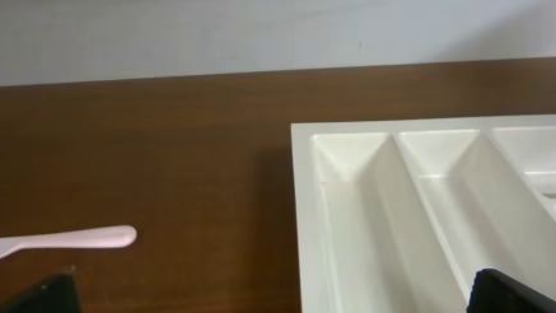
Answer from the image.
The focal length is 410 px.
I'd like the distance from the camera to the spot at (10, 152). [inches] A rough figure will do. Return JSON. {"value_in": 18}
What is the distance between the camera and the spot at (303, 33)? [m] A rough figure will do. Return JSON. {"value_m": 0.59}
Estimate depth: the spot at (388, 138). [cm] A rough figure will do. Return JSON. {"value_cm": 36}
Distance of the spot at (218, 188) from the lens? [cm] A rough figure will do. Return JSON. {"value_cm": 39}
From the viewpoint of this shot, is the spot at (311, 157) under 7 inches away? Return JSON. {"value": false}
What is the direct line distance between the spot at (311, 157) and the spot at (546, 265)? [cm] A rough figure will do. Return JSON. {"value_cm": 18}
